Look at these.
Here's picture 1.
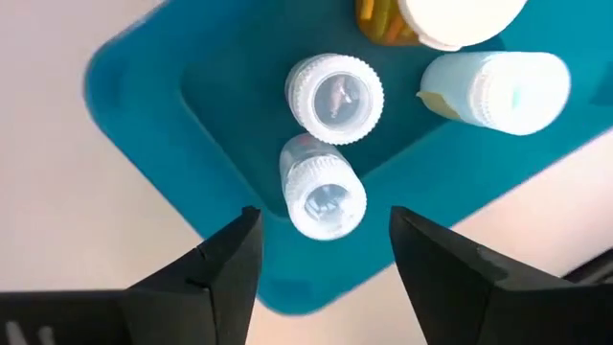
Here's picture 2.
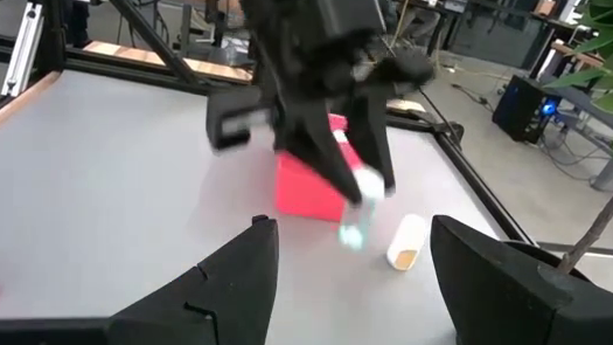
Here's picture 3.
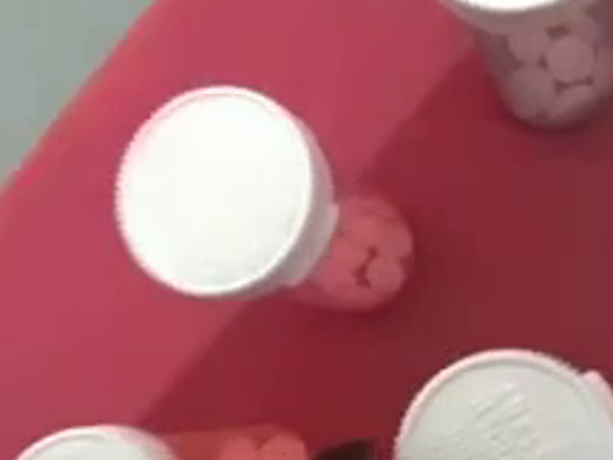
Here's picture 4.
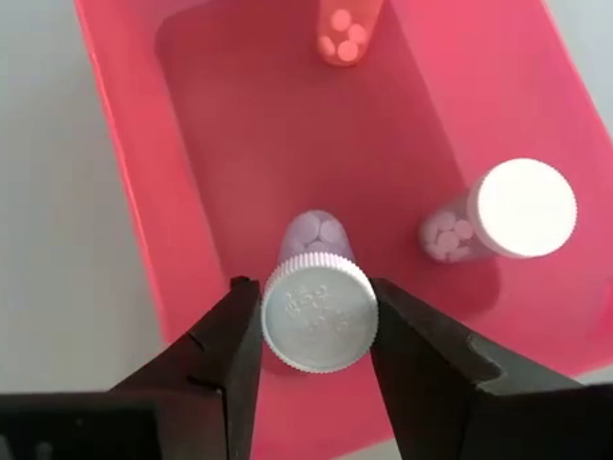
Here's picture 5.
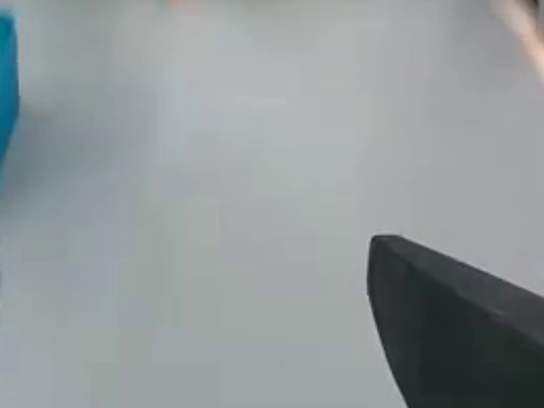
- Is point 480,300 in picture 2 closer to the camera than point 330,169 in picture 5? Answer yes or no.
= yes
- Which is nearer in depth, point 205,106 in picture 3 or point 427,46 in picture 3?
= point 205,106 in picture 3
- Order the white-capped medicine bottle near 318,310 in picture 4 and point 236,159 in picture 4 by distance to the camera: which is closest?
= white-capped medicine bottle near 318,310 in picture 4
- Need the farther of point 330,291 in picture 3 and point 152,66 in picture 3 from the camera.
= point 330,291 in picture 3
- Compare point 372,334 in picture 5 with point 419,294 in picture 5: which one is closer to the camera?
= point 419,294 in picture 5
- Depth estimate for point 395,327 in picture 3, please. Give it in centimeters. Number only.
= 17.2
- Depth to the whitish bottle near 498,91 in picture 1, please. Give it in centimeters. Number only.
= 11.9
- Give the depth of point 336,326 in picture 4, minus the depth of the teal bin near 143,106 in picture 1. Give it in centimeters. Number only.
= -3.2
